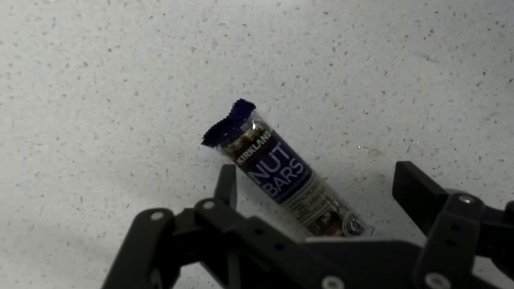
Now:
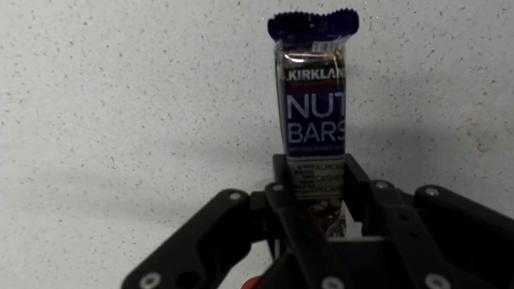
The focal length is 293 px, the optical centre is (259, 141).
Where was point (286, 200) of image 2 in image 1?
on the gripper
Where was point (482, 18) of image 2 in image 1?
out of view
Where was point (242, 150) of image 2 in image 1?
hidden
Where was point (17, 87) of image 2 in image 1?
[1, 88]
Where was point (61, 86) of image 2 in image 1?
[54, 103]
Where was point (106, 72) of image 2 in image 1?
[113, 105]
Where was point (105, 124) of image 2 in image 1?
[88, 159]
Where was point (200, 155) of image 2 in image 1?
hidden
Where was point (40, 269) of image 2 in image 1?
out of view
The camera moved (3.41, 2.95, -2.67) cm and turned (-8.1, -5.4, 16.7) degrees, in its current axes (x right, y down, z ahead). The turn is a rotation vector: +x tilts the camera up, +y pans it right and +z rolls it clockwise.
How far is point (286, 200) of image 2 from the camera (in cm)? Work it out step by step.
In image 1: it moves with the camera, so can't triangulate
Depth ~ 11.4 cm
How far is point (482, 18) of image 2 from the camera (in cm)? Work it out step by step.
In image 1: out of view, so can't triangulate
Depth ~ 21.4 cm
